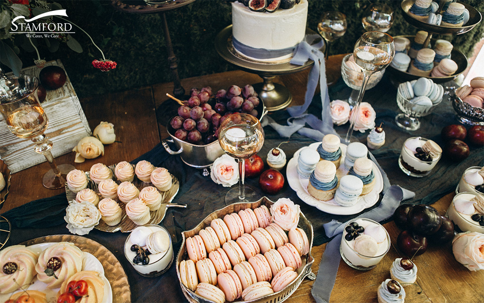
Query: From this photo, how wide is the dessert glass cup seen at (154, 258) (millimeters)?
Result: The dessert glass cup seen at (154, 258) has a width of 76 millimeters.
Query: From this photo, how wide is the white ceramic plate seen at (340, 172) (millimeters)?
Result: The white ceramic plate seen at (340, 172) has a width of 165 millimeters.
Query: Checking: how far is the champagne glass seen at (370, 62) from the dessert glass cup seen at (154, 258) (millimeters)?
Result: The estimated distance from the dessert glass cup seen at (154, 258) to the champagne glass seen at (370, 62) is 483 millimeters.
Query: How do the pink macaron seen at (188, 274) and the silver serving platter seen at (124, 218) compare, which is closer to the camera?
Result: Out of the pink macaron seen at (188, 274) and the silver serving platter seen at (124, 218), closest to the camera is the pink macaron.
